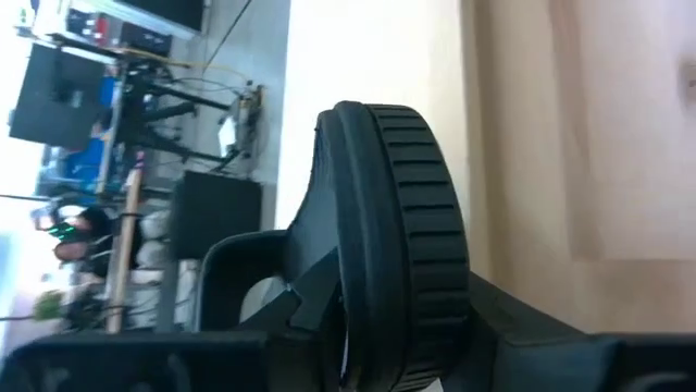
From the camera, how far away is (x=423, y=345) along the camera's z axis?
0.070 metres

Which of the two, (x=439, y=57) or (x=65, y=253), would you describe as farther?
(x=65, y=253)

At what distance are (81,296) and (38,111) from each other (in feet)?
4.249

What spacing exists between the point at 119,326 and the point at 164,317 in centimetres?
26.9

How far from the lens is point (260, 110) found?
2.887 metres

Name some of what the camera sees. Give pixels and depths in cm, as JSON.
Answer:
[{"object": "ribbed strap", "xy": [419, 218], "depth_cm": 7.3}]

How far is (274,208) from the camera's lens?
244.0 cm

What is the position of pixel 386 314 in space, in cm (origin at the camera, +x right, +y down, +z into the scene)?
(0.7, 2.2, 6.8)

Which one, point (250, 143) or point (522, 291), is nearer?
point (522, 291)

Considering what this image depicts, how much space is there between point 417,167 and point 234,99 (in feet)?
10.796

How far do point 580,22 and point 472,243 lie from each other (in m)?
0.123

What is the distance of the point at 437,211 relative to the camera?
0.242ft

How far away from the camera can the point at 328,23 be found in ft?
0.946

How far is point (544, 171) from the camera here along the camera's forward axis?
0.177 m

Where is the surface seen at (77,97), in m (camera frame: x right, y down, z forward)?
(-1.897, -0.706, 2.417)

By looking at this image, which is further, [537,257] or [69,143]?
[69,143]

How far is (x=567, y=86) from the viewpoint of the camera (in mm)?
173

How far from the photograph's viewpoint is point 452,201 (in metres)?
0.075
